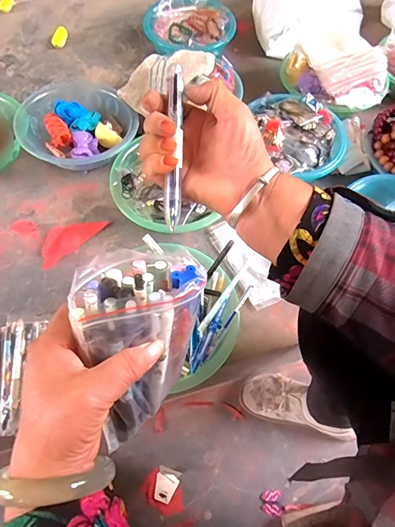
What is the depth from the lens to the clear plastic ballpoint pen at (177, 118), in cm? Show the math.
Opposite edges: (176, 65), (171, 231)
True span parallel to the image plane ≈ 14.1 cm
Span in the image = √((176 − 171)² + (231 − 65)²) = 166 px
Focal length ≈ 360 px
Depth = focal length × true span ÷ span in the image = 360 × 14.1 ÷ 166 = 30.6 cm
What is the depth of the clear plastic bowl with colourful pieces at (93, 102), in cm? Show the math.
Opposite edges: (13, 124), (139, 124)
True span parallel to the image plane ≈ 26.9 cm
Span in the image = 139 − 13 = 126 px
Depth = focal length × true span ÷ span in the image = 360 × 26.9 ÷ 126 = 76.9 cm
